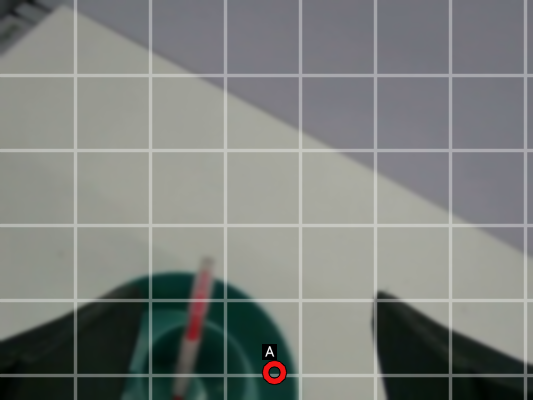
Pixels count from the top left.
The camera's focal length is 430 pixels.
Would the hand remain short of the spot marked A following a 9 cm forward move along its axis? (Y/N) N
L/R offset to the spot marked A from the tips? Roughly 0.8 cm to the right.
